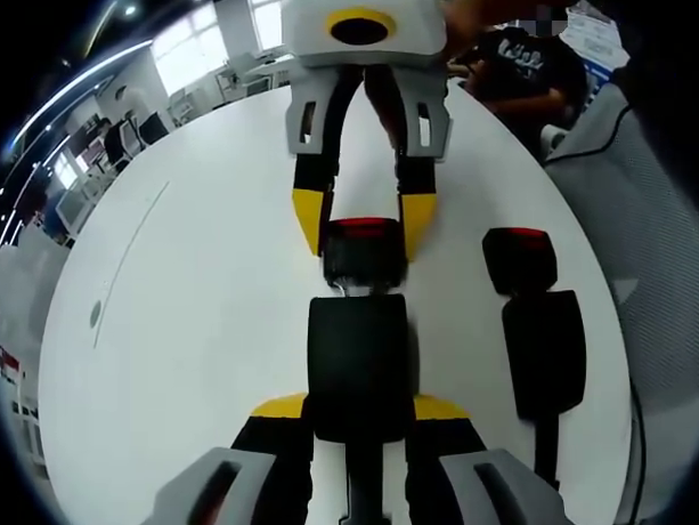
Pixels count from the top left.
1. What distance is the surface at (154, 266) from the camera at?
206 millimeters.
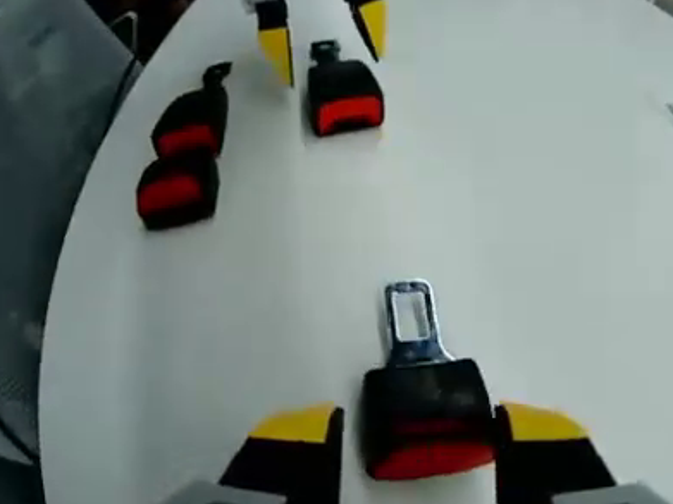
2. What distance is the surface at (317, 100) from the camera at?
225 millimeters.
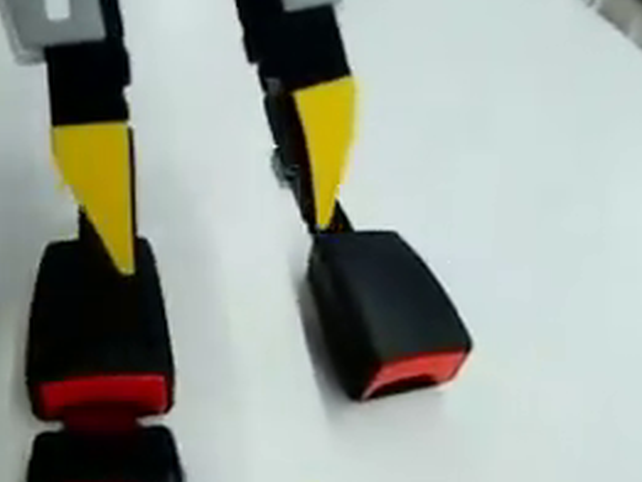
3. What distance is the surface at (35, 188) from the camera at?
234 millimeters.
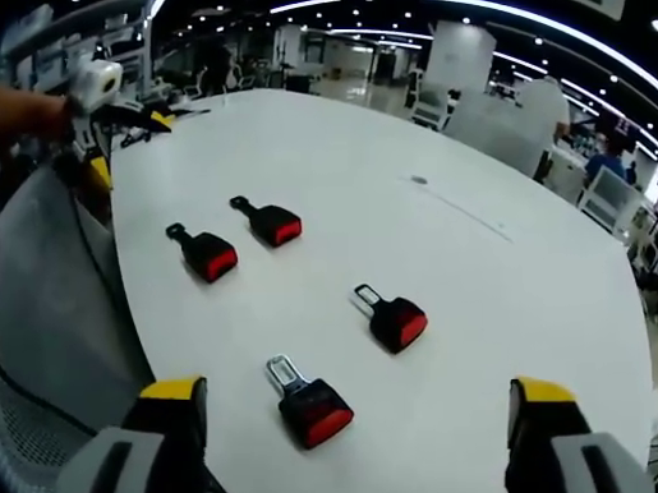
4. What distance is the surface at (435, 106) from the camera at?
2599 millimeters.
